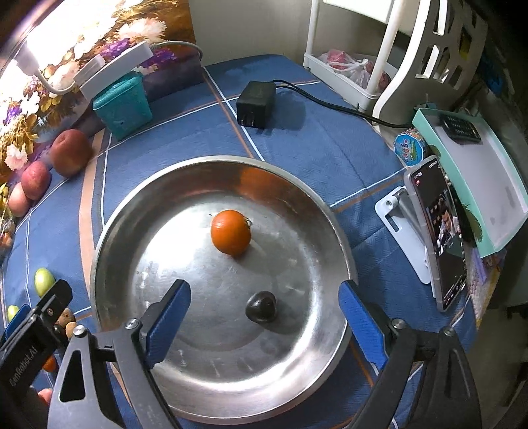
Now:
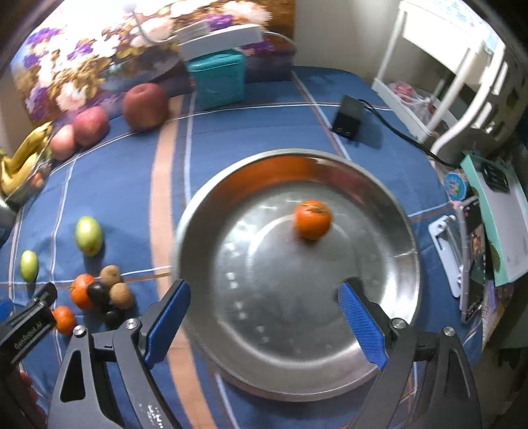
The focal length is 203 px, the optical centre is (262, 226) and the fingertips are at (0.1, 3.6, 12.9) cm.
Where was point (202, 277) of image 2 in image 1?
[120, 309]
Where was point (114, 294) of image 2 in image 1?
[68, 332]
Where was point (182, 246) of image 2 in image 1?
[94, 285]
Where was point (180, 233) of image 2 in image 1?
[93, 272]
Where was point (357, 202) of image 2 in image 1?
[269, 201]
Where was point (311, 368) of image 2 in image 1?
[235, 389]
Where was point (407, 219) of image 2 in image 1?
[331, 208]
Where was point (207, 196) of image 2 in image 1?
[109, 230]
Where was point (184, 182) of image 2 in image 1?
[101, 221]
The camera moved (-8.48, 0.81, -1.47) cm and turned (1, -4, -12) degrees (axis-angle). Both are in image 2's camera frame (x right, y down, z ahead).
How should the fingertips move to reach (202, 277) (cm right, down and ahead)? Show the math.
Match in image 1: (120, 309)
Lens distortion: too large to triangulate
Depth ≈ 16.9 cm
Right of the camera ≈ -5.3 cm
Down from the camera ≈ 4.5 cm
From the fingertips = (right, down, depth) - fingertips = (-5.3, 4.5, 16.9) - (0.1, 3.6, 12.9) = (-5.4, 0.9, 4.0) cm
Would closing now pinch that exact spot? no
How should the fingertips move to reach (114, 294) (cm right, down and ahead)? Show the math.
Match in image 1: (68, 332)
Lens distortion: too large to triangulate
Depth ≈ 14.6 cm
Right of the camera ≈ -14.0 cm
Down from the camera ≈ 6.4 cm
From the fingertips = (right, down, depth) - fingertips = (-14.0, 6.4, 14.6) - (0.1, 3.6, 12.9) = (-14.1, 2.8, 1.7) cm
Would closing now pinch that exact spot? no
